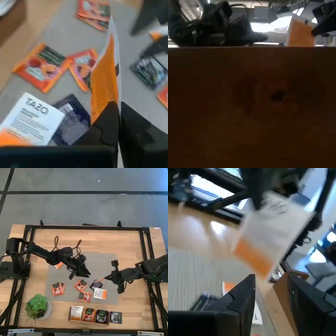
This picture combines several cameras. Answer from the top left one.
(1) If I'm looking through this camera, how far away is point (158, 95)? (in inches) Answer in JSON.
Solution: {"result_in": 13.2}
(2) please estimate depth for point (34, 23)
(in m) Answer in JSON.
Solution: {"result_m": 0.337}
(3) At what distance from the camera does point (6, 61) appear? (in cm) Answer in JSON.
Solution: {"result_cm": 28.5}
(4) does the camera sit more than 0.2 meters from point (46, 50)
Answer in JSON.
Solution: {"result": true}
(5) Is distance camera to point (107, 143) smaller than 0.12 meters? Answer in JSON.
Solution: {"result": true}
